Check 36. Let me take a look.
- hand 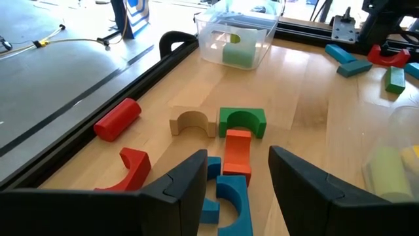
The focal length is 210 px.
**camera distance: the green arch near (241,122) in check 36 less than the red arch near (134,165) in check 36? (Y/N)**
N

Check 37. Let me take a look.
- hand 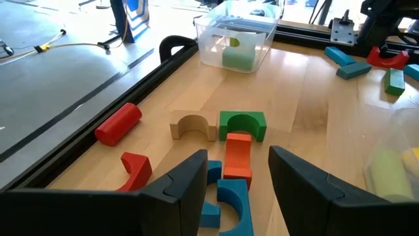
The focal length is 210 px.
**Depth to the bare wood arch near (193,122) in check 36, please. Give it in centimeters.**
30.1 centimeters

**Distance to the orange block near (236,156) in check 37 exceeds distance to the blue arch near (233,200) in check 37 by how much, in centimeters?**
3.7 centimeters

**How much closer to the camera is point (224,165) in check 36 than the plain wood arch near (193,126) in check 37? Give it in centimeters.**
7.1 centimeters

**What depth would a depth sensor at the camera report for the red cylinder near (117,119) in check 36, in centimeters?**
28.2 centimeters

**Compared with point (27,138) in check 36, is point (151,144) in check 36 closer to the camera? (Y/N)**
Y

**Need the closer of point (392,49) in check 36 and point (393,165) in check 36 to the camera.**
point (393,165) in check 36

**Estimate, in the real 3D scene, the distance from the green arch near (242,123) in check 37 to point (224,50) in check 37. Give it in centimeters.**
17.6 centimeters

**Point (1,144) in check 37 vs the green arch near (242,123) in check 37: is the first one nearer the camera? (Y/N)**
N

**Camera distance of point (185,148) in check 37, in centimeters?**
28.5 centimeters

